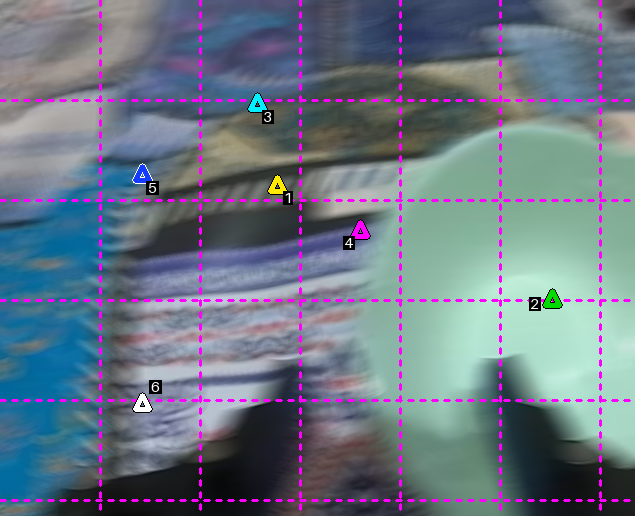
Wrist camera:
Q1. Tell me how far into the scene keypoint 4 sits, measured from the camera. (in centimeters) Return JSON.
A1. {"value_cm": 17.4}

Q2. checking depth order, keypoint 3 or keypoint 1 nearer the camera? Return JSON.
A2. {"value": "keypoint 1"}

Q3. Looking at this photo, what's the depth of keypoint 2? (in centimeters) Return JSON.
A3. {"value_cm": 14.3}

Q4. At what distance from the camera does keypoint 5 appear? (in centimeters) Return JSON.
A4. {"value_cm": 25.4}

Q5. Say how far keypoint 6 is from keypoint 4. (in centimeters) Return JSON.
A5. {"value_cm": 11.3}

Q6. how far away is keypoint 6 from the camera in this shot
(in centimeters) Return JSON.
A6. {"value_cm": 15.5}

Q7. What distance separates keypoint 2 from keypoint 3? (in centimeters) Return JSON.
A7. {"value_cm": 24.5}

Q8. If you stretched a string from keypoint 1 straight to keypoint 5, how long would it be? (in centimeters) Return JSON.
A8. {"value_cm": 11.3}

